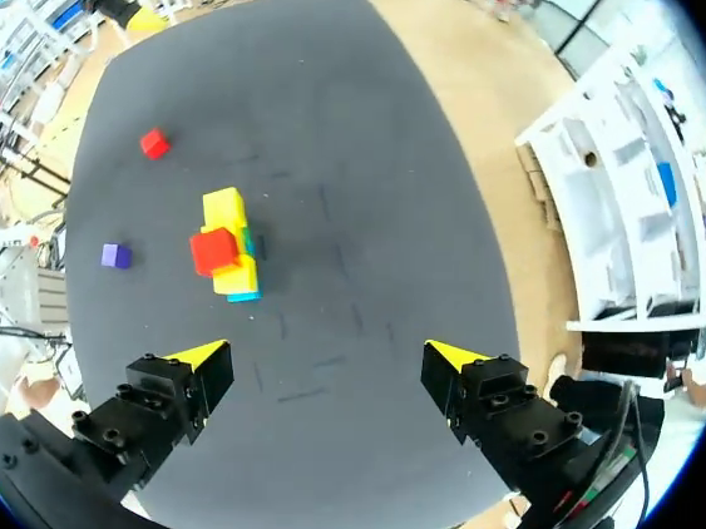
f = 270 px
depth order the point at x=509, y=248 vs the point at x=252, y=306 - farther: the point at x=509, y=248
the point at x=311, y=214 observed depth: 30.7 centimeters
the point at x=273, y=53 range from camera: 33.3 centimeters
